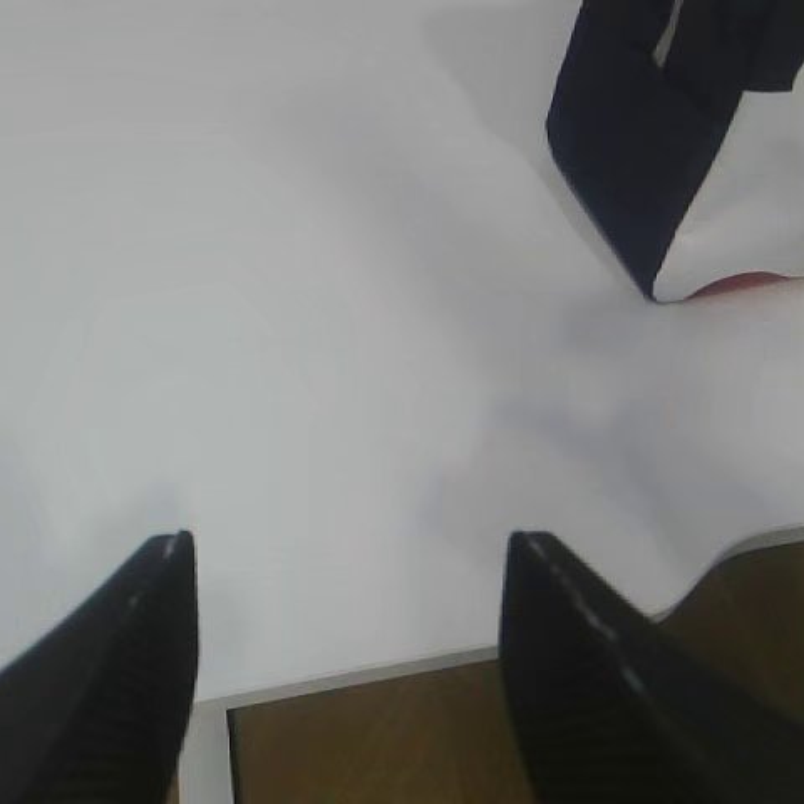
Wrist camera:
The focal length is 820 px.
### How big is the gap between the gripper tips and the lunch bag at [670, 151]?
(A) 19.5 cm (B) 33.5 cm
B

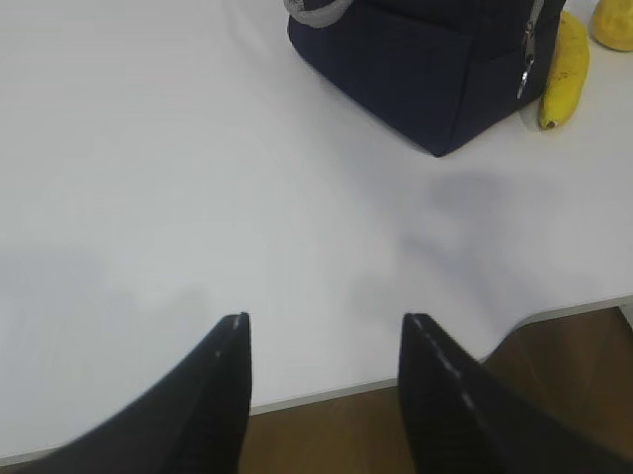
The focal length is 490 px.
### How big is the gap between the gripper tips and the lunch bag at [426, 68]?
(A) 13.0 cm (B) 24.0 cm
B

